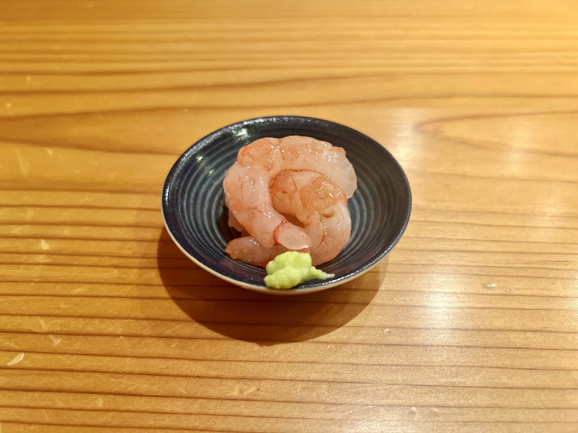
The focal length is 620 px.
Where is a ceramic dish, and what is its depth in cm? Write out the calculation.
Position in the image: (210, 213)
Edge pixels: (163, 201), (410, 201)
Apparent size = 410 − 163 = 247 px
True size ≈ 10.7 cm
Distance from the camera = focal length × true size / apparent size = 620 × 10.7 / 247 = 26.9 cm
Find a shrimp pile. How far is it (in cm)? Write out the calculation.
Position in the image: (289, 199)
Edge pixels: (225, 249), (351, 166)
Apparent size = √((351 − 225)² + (249 − 166)²) = 151 px
True size ≈ 6.2 cm
Distance from the camera = focal length × true size / apparent size = 620 × 6.2 / 151 = 25.5 cm
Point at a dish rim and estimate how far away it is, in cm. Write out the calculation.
Position in the image: (292, 290)
Edge pixels: (162, 190), (405, 230)
Apparent size = √((405 − 162)² + (230 − 190)²) = 246 px
True size ≈ 9.2 cm
Distance from the camera = focal length × true size / apparent size = 620 × 9.2 / 246 = 23.2 cm
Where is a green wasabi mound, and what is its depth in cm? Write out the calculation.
Position in the image: (292, 270)
Edge pixels: (267, 272), (334, 274)
Apparent size = √((334 − 267)² + (274 − 272)²) = 67 px
True size ≈ 2.4 cm
Distance from the camera = focal length × true size / apparent size = 620 × 2.4 / 67 = 22.2 cm
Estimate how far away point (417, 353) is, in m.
0.24
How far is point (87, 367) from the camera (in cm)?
23.3
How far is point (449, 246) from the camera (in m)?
0.28
